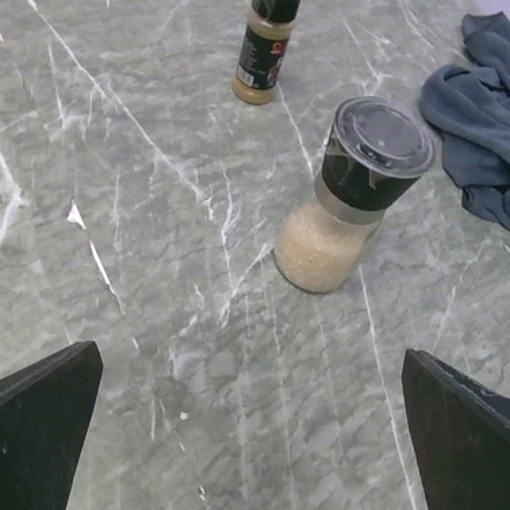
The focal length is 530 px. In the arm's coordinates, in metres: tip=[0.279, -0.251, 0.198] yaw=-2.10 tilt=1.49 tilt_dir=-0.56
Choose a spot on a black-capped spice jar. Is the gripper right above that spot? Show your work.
Black-capped spice jar: pixel (268, 35)
Spot straight below the gripper: (167, 503)
Gap right in the picture ≈ 0.027 m
Gap up in the picture ≈ 0.339 m
Picture right, in the arm's axes = (cos(yaw), sin(yaw)) = (cos(-2.10), sin(-2.10)) = (-0.505, -0.863)
Picture up, in the arm's axes = (-sin(yaw), cos(yaw)) = (0.863, -0.505)
Move = gap right × picture right + gap up × picture up = 0.027 × (-0.505, -0.863) + 0.339 × (0.863, -0.505) = (0.279, -0.194) m
Goal = tip + move = (0.279, -0.251) + (0.279, -0.194) = (0.558, -0.445) m
Distance to move = √(0.279² + (-0.194)²) = 0.340 m
Lined up (within 0.02 m)? 0.340 ≥ 0.02, so no
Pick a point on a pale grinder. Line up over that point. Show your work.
Pale grinder: pixel (356, 196)
Spot straight below the gripper: (167, 503)
Gap right in the picture ≈ 0.076 m
Gap up in the picture ≈ 0.151 m
Picture right, in the arm's axes = (cos(yaw), sin(yaw)) = (cos(-2.10), sin(-2.10)) = (-0.505, -0.863)
Picture up, in the arm's axes = (-sin(yaw), cos(yaw)) = (0.863, -0.505)
Move = gap right × picture right + gap up × picture up = 0.076 × (-0.505, -0.863) + 0.151 × (0.863, -0.505) = (0.092, -0.142) m
Goal = tip + move = (0.279, -0.251) + (0.092, -0.142) = (0.371, -0.393) m
Distance to move = √(0.092² + (-0.142)²) = 0.169 m
Lined up before the move (within 0.02 m)? 0.169 ≥ 0.02, so no
